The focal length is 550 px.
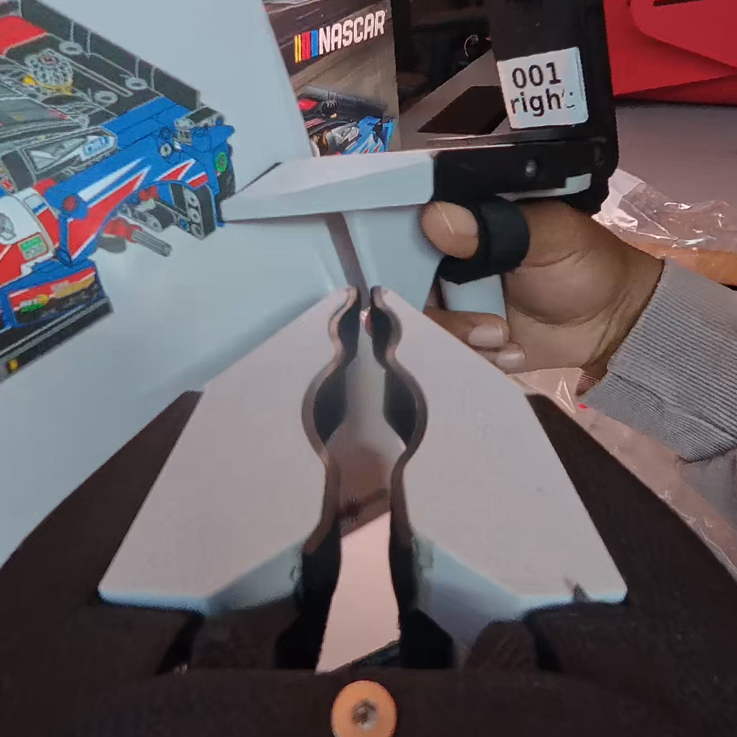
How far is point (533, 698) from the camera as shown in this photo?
0.05 m

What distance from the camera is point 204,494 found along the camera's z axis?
0.08 metres

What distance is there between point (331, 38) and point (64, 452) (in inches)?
15.56

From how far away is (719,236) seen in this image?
448mm

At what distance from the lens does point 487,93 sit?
930mm

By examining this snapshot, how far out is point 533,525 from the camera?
0.242 feet

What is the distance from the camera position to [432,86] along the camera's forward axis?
1.14 metres

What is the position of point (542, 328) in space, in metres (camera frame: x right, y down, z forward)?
(0.078, -0.019, 0.243)

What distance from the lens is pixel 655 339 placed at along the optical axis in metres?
0.24

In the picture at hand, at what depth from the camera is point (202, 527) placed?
73mm

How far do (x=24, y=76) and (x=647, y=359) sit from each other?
9.59 inches

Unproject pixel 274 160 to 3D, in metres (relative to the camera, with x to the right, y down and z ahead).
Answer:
(-0.028, -0.065, 0.164)

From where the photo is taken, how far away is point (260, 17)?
6.39 inches

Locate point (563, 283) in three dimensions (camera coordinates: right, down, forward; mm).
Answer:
(79, -36, 220)
